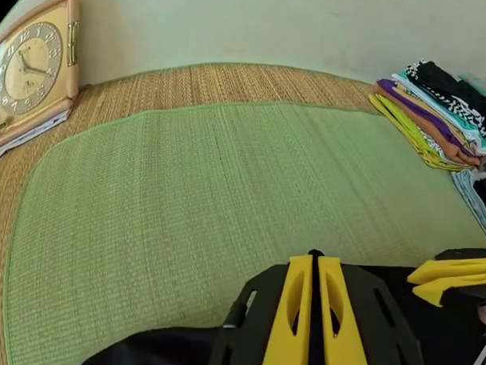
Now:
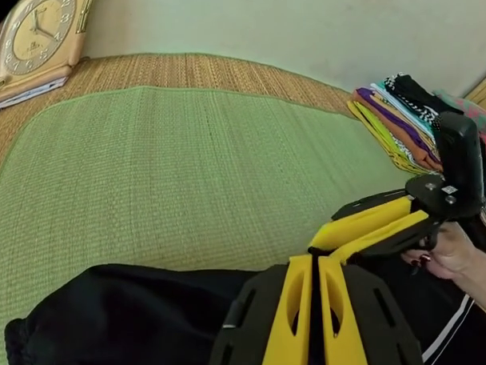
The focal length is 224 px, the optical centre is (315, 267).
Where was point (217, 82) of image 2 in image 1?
[225, 93]
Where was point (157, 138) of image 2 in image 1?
[164, 171]
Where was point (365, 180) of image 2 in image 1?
[393, 187]
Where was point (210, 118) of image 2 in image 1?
[219, 138]
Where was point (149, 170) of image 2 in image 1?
[159, 209]
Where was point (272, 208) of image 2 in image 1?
[290, 238]
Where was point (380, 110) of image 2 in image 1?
[404, 103]
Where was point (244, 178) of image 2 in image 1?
[259, 205]
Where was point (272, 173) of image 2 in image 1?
[289, 195]
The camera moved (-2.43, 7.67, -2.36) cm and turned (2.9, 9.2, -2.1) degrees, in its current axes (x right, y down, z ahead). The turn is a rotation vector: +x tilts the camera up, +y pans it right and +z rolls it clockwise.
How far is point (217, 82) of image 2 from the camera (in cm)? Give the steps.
Same point in image 1: (225, 93)
Lens distortion: too large to triangulate
Depth by eye ≈ 50.5 cm
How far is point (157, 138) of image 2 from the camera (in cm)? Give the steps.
Same point in image 1: (164, 171)
Lens distortion: too large to triangulate
Depth by eye ≈ 34.4 cm
